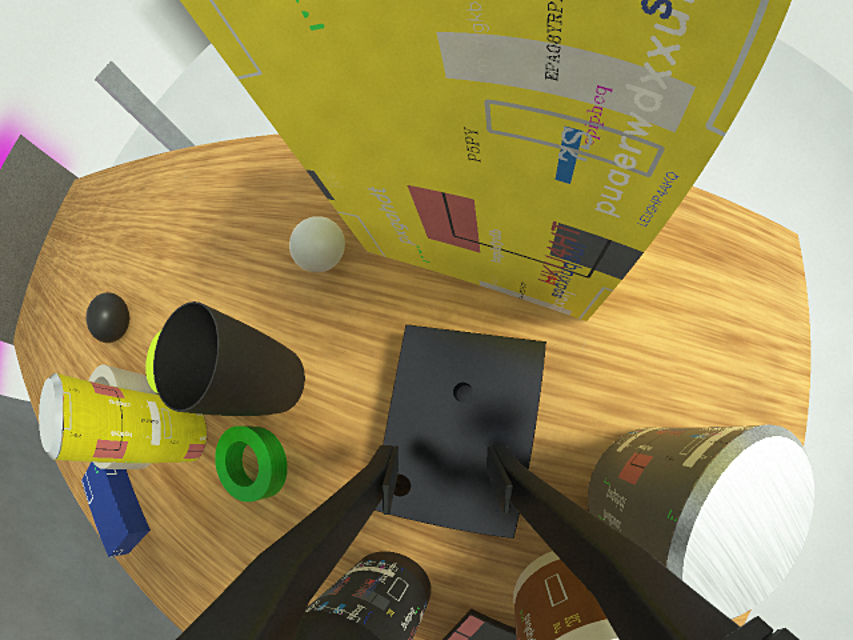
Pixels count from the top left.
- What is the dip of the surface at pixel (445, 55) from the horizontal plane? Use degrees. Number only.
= 90
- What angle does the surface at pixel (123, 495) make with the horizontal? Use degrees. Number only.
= 90
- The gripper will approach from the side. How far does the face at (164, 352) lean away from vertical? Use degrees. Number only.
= 0
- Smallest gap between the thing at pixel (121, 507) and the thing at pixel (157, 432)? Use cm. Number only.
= 10.4
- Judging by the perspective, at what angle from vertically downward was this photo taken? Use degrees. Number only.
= 20
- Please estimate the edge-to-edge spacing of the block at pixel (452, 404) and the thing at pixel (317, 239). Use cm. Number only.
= 7.1
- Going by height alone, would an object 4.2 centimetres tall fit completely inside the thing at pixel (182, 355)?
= Yes
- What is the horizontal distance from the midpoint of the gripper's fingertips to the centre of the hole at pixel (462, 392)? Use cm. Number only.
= 3.4
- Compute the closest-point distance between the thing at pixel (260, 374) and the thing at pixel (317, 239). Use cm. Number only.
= 5.2
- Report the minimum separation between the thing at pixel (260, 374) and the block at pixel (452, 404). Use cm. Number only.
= 6.7
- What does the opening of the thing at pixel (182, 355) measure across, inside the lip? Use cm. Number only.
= 5.6
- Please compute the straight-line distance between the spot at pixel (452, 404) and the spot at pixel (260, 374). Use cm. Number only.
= 10.5
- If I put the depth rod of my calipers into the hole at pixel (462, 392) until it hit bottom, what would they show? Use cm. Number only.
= 1.8
